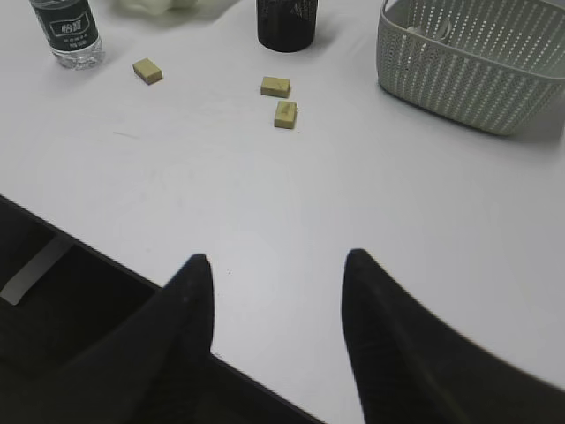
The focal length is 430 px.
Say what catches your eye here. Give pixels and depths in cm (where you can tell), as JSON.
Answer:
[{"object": "green woven basket", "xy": [477, 66], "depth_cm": 41.8}, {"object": "black mesh pen holder", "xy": [284, 22]}]

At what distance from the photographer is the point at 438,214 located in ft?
1.345

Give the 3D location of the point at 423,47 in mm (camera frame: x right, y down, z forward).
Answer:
(139, -148, 437)

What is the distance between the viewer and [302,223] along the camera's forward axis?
0.401 m

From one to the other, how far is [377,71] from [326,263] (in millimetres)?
257

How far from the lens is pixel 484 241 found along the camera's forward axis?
0.392m

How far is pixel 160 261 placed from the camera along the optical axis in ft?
1.235

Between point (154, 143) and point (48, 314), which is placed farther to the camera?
point (48, 314)

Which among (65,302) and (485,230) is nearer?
(485,230)

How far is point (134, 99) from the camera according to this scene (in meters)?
0.502

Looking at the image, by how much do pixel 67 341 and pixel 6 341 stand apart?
0.509 feet

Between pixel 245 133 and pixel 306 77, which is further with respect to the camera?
pixel 306 77

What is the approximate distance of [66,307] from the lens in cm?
114.9

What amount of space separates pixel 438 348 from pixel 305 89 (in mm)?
470

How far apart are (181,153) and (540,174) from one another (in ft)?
1.206

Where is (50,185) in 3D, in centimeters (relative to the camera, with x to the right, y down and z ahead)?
(-22.7, -1.0, 42.5)

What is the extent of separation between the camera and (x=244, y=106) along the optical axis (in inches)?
19.61

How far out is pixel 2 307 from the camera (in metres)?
1.154
